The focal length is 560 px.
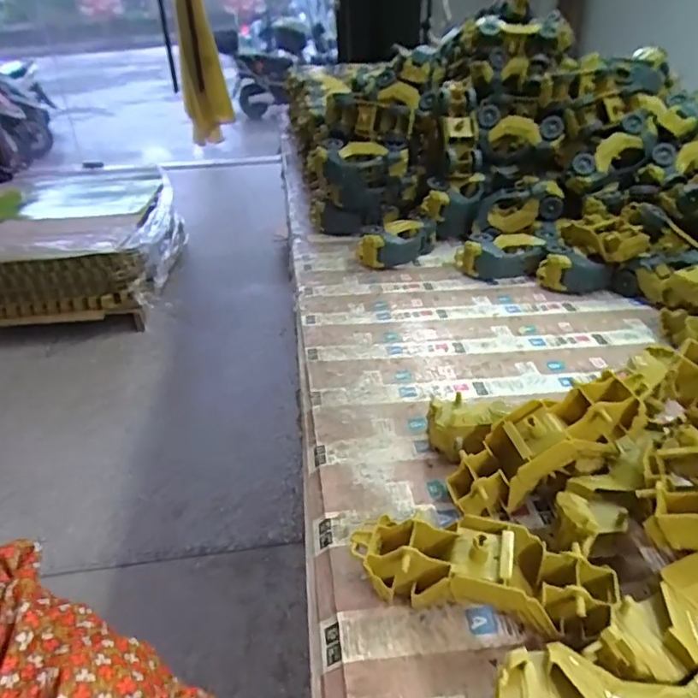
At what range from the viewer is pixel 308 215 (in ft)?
4.02

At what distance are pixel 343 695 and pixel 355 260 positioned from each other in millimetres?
751

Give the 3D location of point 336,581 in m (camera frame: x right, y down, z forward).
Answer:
(-0.009, 0.177, 0.426)

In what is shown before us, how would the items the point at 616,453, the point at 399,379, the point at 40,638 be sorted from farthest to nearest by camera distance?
the point at 399,379, the point at 616,453, the point at 40,638

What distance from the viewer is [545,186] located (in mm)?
990

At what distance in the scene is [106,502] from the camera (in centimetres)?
165.7

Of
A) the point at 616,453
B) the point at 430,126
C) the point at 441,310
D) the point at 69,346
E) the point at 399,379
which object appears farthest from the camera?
the point at 69,346

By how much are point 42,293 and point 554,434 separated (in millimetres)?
2459

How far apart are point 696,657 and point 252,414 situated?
1.68 meters

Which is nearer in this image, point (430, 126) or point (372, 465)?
point (372, 465)

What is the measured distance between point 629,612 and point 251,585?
109.5 cm

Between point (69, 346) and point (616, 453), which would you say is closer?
point (616, 453)

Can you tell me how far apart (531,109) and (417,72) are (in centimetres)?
27.3

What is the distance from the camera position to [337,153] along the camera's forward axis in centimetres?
107.2

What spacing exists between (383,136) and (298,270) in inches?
13.41

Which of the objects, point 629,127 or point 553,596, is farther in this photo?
point 629,127

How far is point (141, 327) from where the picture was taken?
2437 mm

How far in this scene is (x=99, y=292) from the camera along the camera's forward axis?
2.52 m

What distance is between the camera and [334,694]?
0.36 metres

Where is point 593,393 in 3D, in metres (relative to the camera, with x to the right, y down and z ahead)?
(0.203, 0.037, 0.465)

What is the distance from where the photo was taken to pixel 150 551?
1.39 m

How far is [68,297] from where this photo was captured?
2.44 metres

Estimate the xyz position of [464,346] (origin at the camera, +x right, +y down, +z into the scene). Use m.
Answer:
(0.153, -0.004, 0.740)
